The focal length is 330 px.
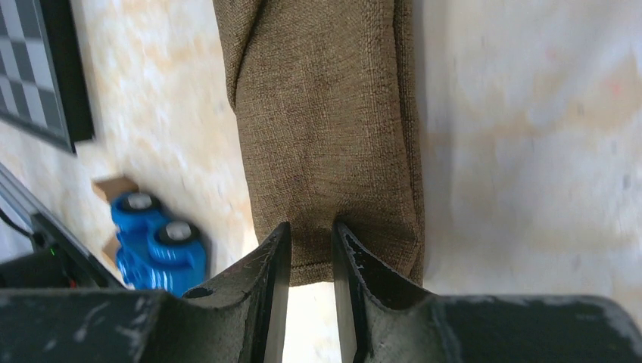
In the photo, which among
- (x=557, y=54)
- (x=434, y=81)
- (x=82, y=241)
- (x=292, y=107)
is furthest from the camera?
(x=82, y=241)

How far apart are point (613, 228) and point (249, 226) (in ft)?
0.534

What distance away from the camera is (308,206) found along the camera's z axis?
15.1 centimetres

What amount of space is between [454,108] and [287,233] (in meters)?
0.078

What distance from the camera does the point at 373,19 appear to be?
11.1 centimetres

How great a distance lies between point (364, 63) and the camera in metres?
0.117

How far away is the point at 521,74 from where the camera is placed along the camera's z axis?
0.099 meters

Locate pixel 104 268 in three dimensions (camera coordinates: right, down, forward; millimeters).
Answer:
(-243, 95, 364)

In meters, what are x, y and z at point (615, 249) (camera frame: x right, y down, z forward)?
(0.089, 0.020, 0.097)

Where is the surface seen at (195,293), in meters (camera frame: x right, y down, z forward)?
(-0.028, 0.024, 0.072)

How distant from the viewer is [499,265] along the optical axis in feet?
0.387

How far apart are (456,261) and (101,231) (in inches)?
13.88

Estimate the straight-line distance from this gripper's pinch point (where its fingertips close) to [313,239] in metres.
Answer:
0.008

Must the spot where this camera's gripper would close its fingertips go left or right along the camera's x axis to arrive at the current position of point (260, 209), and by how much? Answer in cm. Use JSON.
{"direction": "left", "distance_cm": 2.6}

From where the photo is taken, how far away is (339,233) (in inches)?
5.06

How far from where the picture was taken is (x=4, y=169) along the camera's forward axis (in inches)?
19.99

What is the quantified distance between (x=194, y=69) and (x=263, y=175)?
8.1cm

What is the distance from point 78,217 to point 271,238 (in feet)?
1.179

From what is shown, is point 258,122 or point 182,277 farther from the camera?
point 182,277

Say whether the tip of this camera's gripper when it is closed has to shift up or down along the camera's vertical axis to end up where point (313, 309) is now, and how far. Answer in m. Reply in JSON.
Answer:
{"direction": "down", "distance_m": 0.050}

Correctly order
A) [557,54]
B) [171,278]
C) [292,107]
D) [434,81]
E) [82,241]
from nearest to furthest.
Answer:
1. [557,54]
2. [434,81]
3. [292,107]
4. [171,278]
5. [82,241]

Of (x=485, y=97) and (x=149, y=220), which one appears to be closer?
(x=485, y=97)

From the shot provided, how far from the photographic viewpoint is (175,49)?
191 millimetres

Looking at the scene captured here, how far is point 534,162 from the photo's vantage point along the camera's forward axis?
10.4cm

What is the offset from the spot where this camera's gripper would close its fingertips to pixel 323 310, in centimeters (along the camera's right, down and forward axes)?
(0.5, 4.8, 2.8)

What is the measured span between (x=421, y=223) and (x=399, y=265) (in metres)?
0.019

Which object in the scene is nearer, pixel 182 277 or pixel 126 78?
pixel 182 277
